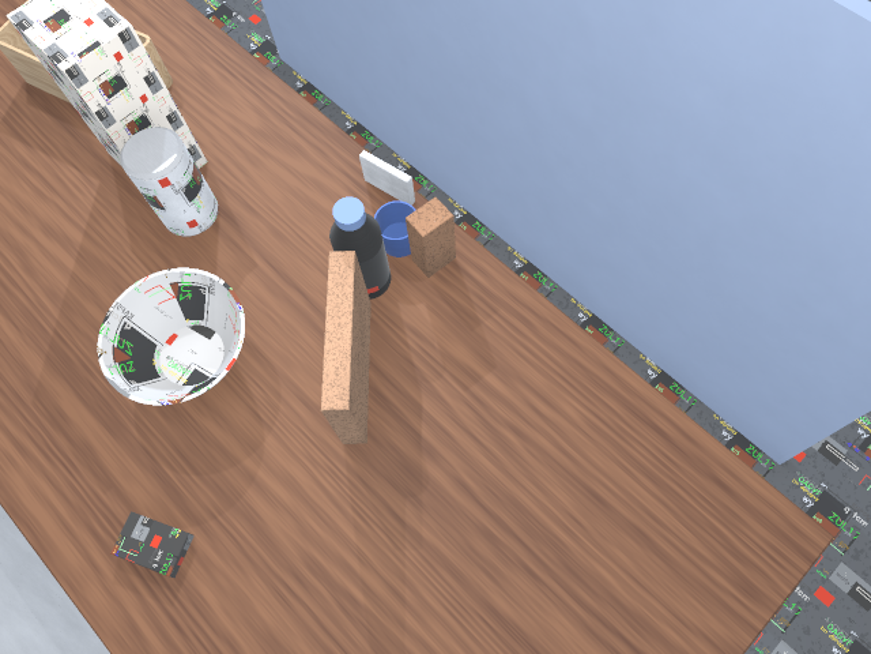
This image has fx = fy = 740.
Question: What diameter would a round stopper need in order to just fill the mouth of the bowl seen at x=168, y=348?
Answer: 0.141 m.

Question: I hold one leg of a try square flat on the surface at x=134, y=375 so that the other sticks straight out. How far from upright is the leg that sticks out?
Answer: 58°.

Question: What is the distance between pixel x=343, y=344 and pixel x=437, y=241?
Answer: 0.168 m.

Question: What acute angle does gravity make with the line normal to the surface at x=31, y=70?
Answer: 90°.

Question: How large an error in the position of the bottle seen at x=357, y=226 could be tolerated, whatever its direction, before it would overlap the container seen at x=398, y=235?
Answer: 0.009 m.

